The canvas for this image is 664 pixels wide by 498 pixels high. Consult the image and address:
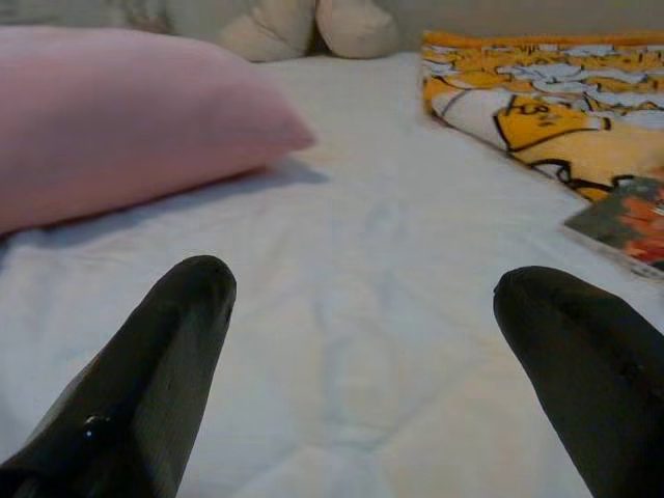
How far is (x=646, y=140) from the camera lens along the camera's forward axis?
17.15 inches

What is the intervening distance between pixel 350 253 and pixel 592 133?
12.30 inches

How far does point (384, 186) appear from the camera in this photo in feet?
1.494

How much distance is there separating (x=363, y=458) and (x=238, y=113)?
31.0 centimetres

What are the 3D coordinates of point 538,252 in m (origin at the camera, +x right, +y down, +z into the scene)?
(0.166, 0.003, 0.337)

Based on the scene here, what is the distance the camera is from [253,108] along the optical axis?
1.315ft

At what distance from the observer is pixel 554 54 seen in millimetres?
1008

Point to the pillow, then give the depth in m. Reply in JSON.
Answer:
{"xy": [115, 115], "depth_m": 0.345}

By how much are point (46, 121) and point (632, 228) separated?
0.461 meters

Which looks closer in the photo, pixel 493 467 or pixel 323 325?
pixel 493 467

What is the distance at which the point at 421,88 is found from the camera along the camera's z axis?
82.7 cm

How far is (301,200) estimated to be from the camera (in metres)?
0.427

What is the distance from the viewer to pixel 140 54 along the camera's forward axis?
0.364m

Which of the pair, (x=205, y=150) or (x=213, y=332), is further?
(x=205, y=150)

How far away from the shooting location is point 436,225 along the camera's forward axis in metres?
0.381

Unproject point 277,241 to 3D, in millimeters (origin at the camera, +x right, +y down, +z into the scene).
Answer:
(-45, -6, 365)

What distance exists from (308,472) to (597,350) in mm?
181

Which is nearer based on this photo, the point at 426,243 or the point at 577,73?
the point at 426,243
